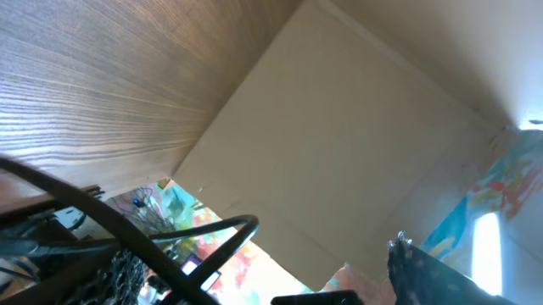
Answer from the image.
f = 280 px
the point at (x=160, y=19) depth (cm)	39.7
the point at (x=456, y=178) z-depth (cm)	85.4
the point at (x=189, y=76) to the point at (x=477, y=291) depth separation (cm)	52.4
the point at (x=100, y=63) vs the point at (x=50, y=77) nearer camera	point at (x=50, y=77)
direct distance the point at (x=160, y=19)–the point at (x=81, y=36) (cm)	11.9
the point at (x=81, y=36) camera depth (cm)	31.1
